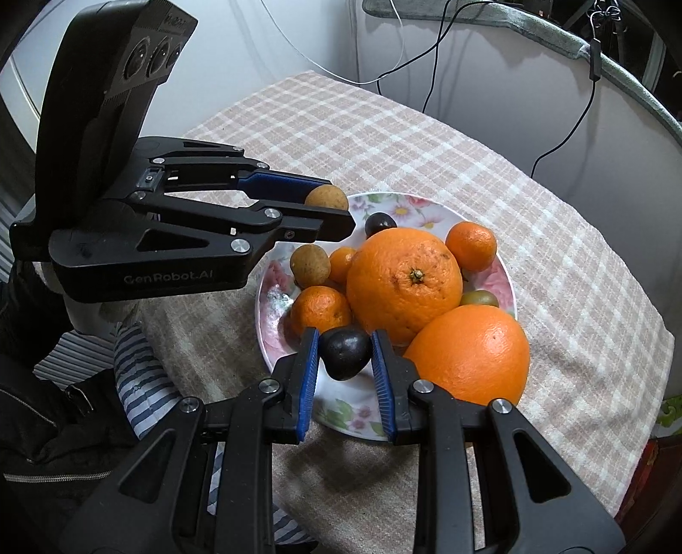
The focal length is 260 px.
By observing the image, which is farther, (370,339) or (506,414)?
(370,339)

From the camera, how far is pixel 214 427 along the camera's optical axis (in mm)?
64

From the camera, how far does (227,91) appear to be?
1.193ft

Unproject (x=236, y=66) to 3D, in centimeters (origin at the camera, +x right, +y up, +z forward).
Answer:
(-18.9, 37.8, 33.4)

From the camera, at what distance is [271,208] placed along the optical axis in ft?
0.366

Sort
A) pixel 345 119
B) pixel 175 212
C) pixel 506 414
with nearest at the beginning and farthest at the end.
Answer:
pixel 506 414
pixel 175 212
pixel 345 119

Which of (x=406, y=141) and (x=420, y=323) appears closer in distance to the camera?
(x=420, y=323)

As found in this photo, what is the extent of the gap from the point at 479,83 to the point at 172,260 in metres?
0.510

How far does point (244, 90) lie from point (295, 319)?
0.465m

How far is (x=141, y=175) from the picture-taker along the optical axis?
93 mm

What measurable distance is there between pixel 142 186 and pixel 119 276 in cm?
5.0

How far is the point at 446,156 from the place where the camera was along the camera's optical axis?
268 mm

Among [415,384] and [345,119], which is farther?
[345,119]

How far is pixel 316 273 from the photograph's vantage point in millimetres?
172

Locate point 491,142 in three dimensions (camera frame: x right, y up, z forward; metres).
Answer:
(0.286, 0.252, 0.393)

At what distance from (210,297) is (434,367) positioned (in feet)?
0.625

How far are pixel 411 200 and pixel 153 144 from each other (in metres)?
0.194

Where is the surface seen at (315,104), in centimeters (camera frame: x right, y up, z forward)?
(-3.9, 26.4, 34.2)

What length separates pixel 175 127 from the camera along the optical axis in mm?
343

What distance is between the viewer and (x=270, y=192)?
0.476ft

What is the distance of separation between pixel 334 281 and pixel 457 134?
0.876 ft

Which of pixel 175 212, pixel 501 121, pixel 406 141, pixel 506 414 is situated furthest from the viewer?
pixel 501 121

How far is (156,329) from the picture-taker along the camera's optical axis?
0.661 ft
